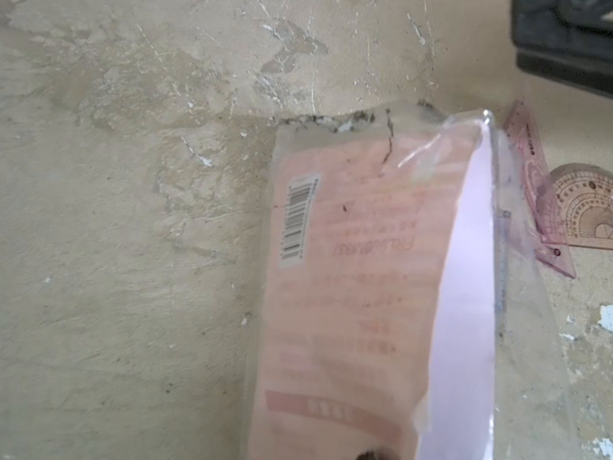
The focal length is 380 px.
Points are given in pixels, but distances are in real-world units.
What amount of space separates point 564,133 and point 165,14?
242 mm

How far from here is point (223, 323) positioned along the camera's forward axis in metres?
0.157

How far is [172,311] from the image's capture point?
158mm

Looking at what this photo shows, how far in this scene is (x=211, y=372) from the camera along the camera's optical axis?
14.9 cm

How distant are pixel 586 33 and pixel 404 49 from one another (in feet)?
0.516

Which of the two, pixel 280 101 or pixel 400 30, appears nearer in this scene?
pixel 280 101

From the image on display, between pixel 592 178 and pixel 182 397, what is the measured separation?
0.819ft

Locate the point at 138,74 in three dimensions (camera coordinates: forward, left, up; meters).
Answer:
(0.208, 0.075, 0.067)

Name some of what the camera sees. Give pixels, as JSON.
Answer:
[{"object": "pouch", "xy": [347, 294]}]

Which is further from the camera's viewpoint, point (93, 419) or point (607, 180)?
point (607, 180)

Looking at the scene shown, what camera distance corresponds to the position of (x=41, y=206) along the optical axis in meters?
0.174

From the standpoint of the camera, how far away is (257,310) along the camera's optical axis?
160 millimetres

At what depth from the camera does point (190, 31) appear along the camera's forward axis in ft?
0.735

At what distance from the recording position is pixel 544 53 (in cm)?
10.6

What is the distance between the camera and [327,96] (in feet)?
0.710

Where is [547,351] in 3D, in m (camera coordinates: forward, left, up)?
(0.163, -0.117, -0.055)

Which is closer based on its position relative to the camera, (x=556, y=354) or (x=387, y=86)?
(x=556, y=354)

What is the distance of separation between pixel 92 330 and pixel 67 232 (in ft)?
0.129
